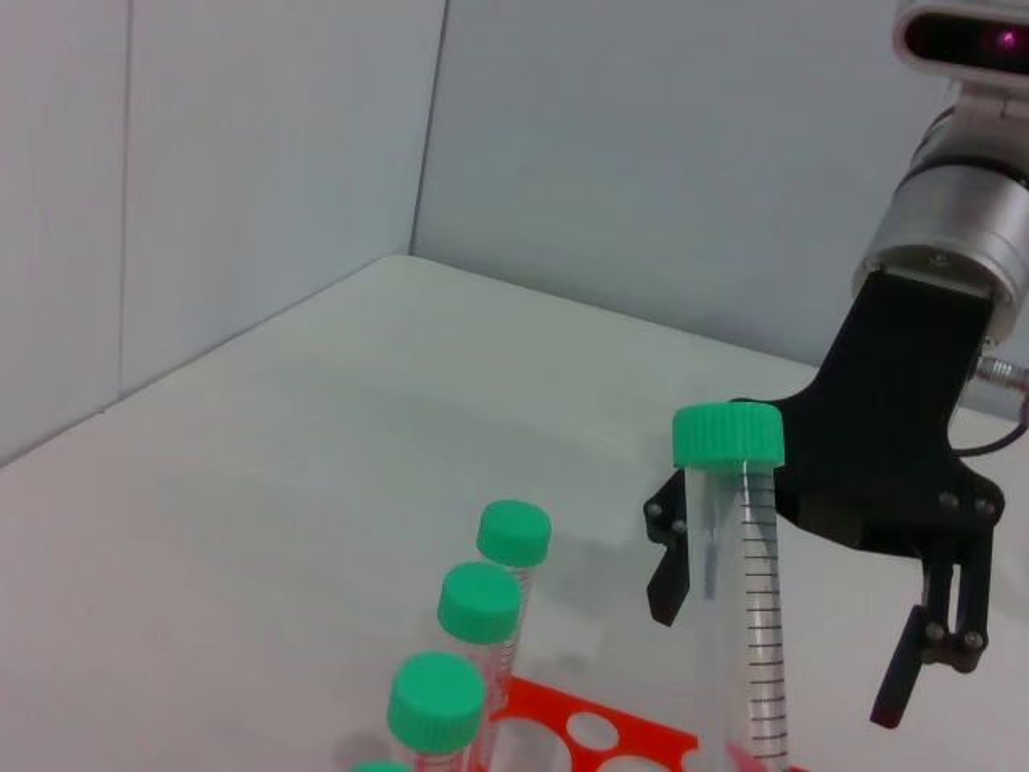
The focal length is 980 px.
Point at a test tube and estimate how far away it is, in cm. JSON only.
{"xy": [516, 529], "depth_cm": 27.8}
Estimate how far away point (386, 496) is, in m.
0.498
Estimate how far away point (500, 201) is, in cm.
81.9
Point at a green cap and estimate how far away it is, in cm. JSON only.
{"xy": [438, 698], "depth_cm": 21.2}
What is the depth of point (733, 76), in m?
0.730
